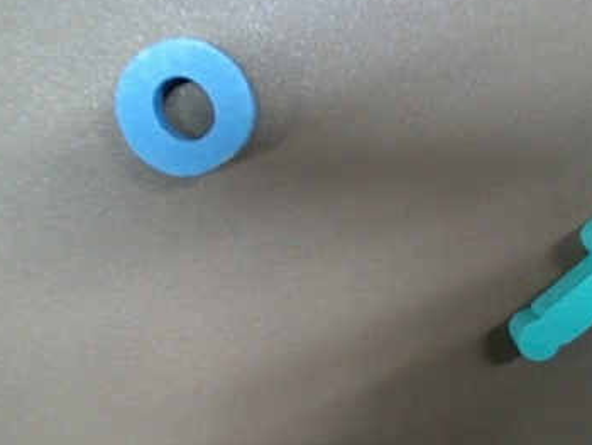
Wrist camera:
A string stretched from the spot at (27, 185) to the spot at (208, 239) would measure 1.5 inches.
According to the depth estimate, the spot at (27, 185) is 5.4 inches from the camera.
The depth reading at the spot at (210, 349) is 5.6 inches.
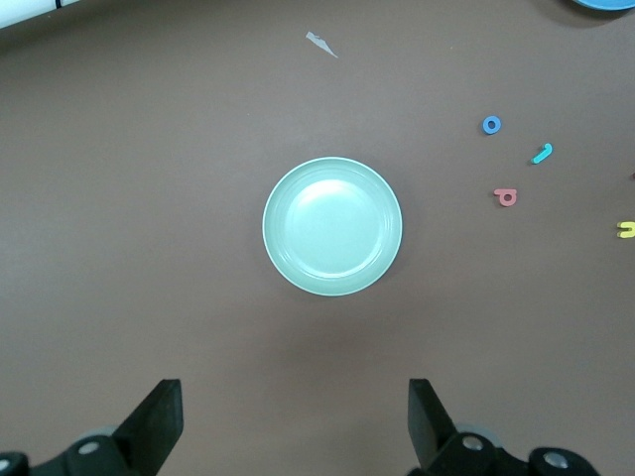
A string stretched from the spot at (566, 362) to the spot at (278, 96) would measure 23.2 inches.
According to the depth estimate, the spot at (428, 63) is 21.4 inches from the camera.
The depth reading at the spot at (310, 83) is 21.6 inches.
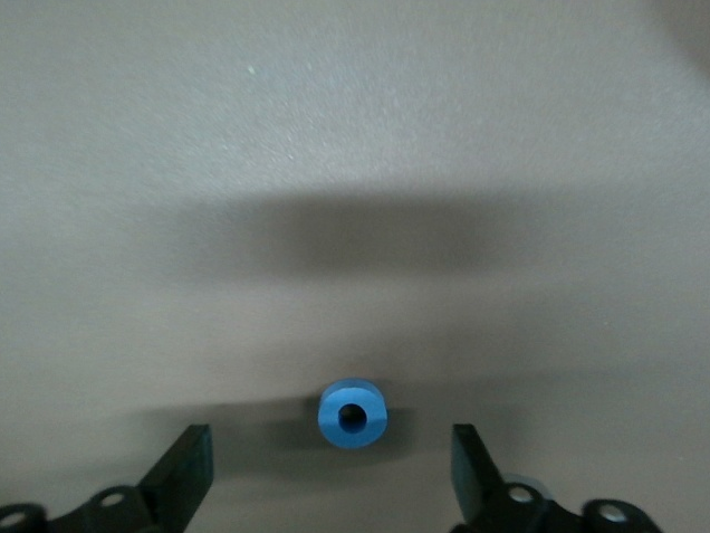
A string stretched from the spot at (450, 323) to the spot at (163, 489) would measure 4.1 inches.
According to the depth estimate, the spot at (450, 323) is 6.3 inches from the camera.
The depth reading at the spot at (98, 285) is 6.1 inches.
